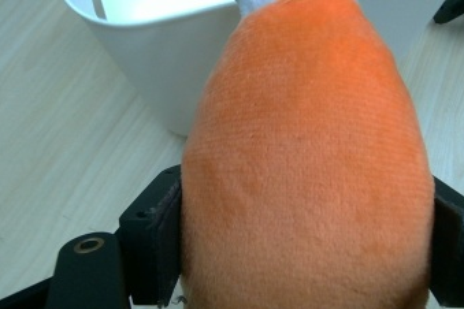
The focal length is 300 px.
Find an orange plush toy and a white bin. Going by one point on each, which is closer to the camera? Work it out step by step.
Orange plush toy: pixel (307, 164), depth ≈ 6.7 cm
White bin: pixel (160, 75), depth ≈ 16.7 cm
Comparison: 6.7 < 16.7
Closer: orange plush toy
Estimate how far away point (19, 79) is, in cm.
29.3
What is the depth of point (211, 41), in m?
0.15
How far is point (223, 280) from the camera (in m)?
0.07
